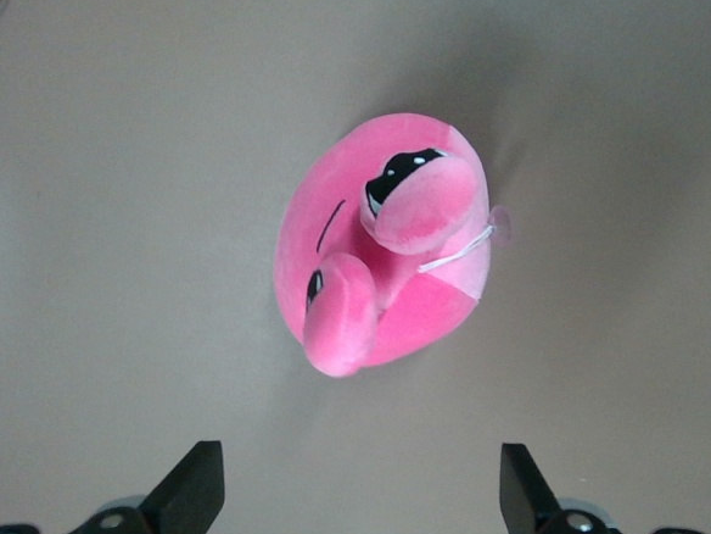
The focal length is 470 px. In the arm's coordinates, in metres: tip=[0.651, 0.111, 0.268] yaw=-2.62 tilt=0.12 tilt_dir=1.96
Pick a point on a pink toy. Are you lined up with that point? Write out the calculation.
Pink toy: at (384, 246)
Where the gripper would land: (386, 303)
Error right in the image ≈ 0.006 m
Error up in the image ≈ 0.070 m
Image right, in the arm's axes = (cos(yaw), sin(yaw)) = (cos(-2.62), sin(-2.62)) = (-0.867, -0.498)
Image up, in the arm's axes = (-sin(yaw), cos(yaw)) = (0.498, -0.867)
Move = error right × image right + error up × image up = 0.006 × (-0.867, -0.498) + 0.070 × (0.498, -0.867) = (0.030, -0.064) m
New position = tip + move = (0.651, 0.111) + (0.030, -0.064) = (0.681, 0.047) m
Length of the move = √(0.030² + (-0.064)²) = 0.071 m
Lined up (within 0.02 m)? 0.071 ≥ 0.02, so no
